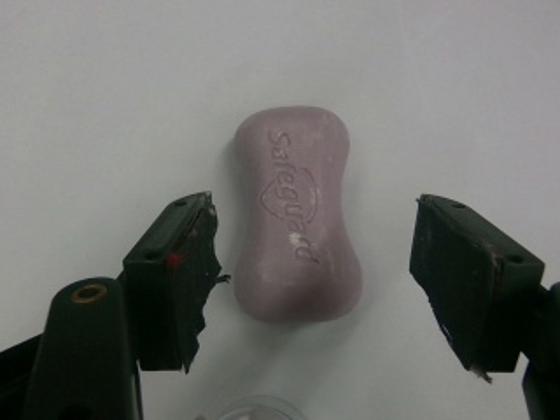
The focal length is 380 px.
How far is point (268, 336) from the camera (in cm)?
16.4
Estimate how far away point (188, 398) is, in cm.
15.9
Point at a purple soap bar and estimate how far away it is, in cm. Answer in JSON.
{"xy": [296, 273], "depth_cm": 14.1}
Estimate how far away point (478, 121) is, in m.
0.19
